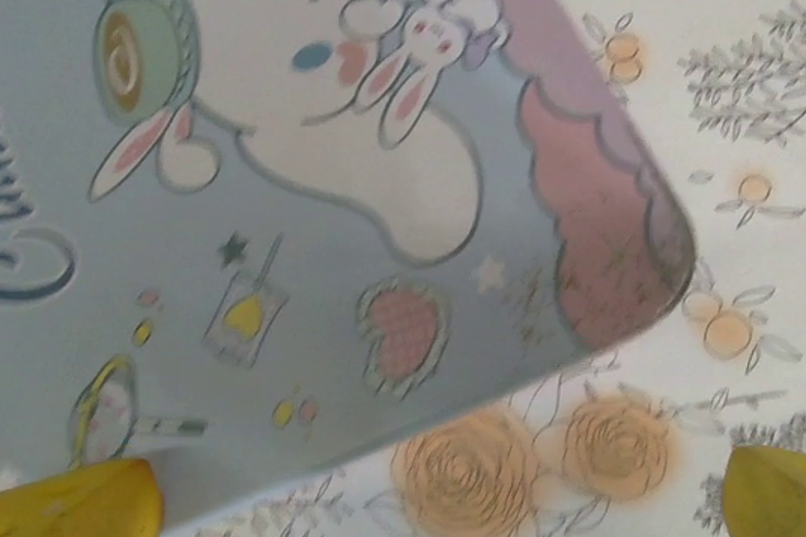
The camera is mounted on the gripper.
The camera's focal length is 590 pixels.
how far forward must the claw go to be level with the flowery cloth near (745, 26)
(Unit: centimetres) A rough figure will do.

That'd be 12 cm.

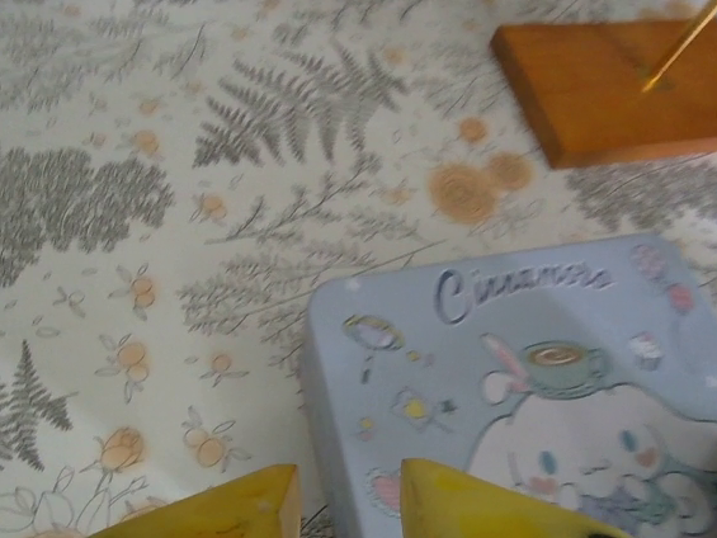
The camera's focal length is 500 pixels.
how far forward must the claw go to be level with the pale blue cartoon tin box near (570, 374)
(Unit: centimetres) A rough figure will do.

That'd be 9 cm.

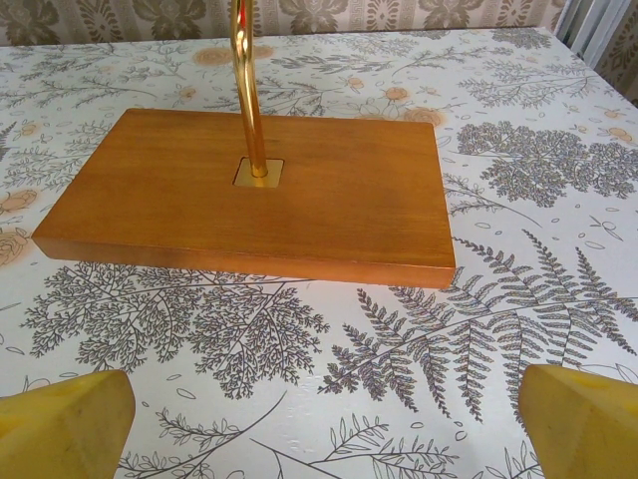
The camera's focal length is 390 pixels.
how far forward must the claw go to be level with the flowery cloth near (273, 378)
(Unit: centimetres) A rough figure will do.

That'd be 6 cm.

